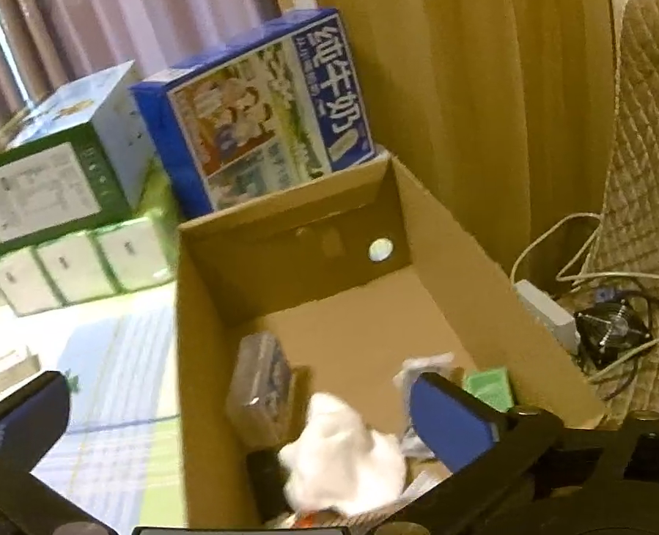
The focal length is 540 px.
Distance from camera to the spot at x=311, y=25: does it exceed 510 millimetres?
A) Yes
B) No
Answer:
A)
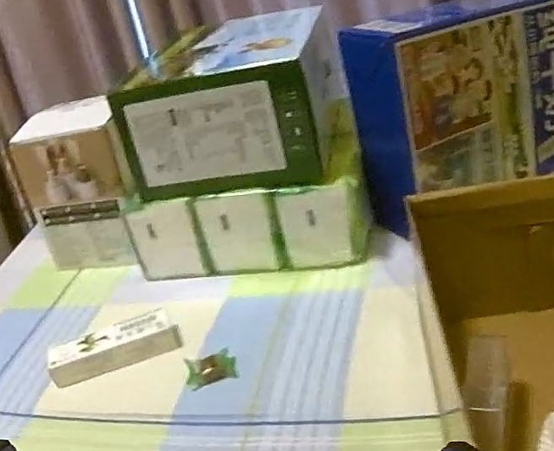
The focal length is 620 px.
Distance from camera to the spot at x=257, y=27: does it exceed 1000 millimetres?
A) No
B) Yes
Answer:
A)
